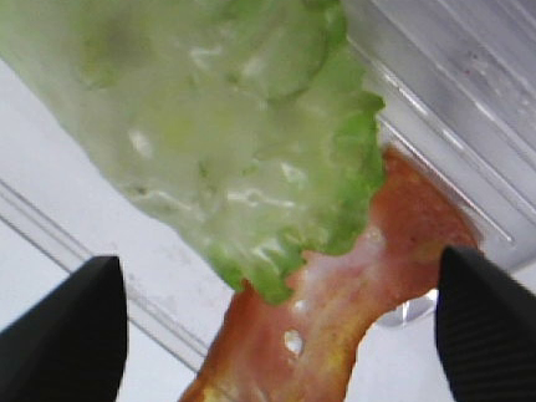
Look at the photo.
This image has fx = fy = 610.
> Determine the lateral and vertical displacement of the end effector required to align it with the bacon strip at (316,324) in the tool frame. Round it.
right by 1 cm; down by 4 cm
> Break down the path from the hand to the lettuce leaf at (205,74) into its three gripper-frame parts. Round it.
left by 1 cm; up by 4 cm; forward by 3 cm
> how much further does the gripper need to advance to be level with the bacon strip at (316,324)
Round it.
5 cm
